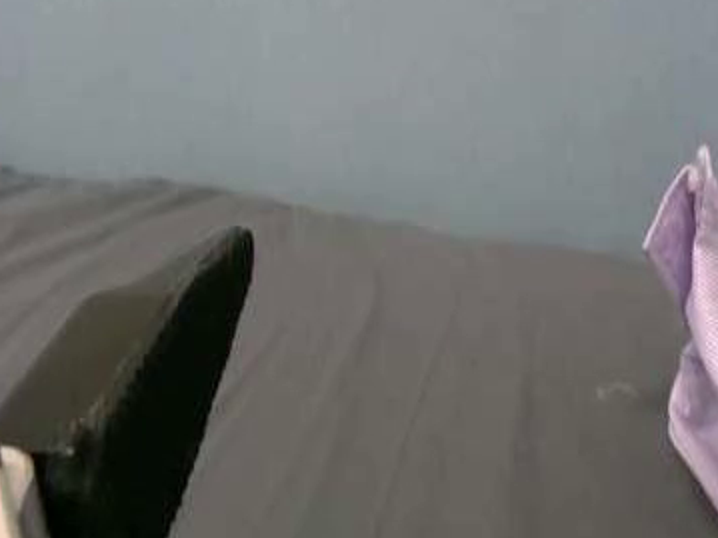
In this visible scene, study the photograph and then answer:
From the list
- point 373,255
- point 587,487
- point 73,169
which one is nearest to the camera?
point 587,487

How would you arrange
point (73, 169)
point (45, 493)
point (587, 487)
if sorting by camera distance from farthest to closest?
point (73, 169) > point (587, 487) > point (45, 493)

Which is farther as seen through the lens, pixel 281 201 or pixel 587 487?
pixel 281 201

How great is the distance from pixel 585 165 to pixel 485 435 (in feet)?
1.063

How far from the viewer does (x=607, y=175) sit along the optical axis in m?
0.637

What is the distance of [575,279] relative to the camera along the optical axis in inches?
21.51

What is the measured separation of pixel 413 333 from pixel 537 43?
0.917 feet

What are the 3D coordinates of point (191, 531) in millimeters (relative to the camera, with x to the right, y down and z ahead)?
(-89, 106, 363)

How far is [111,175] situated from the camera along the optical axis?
819 millimetres

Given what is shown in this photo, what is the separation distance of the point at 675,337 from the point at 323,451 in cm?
28.0

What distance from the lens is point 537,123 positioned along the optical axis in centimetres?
64.4

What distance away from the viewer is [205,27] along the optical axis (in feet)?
2.389

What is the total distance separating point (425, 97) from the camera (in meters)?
0.673

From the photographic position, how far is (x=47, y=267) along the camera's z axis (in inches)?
22.92

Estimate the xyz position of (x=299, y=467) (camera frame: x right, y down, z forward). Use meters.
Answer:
(-0.034, 0.088, 0.392)

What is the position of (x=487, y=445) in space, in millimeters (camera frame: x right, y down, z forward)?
(80, 82, 396)

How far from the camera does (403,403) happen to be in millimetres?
430

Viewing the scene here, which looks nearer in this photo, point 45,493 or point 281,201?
point 45,493

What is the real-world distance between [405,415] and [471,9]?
1.150 feet

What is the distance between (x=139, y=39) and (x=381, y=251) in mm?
359

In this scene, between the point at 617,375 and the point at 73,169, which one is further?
the point at 73,169

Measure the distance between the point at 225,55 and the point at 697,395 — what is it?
558 millimetres

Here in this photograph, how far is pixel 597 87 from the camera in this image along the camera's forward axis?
616mm
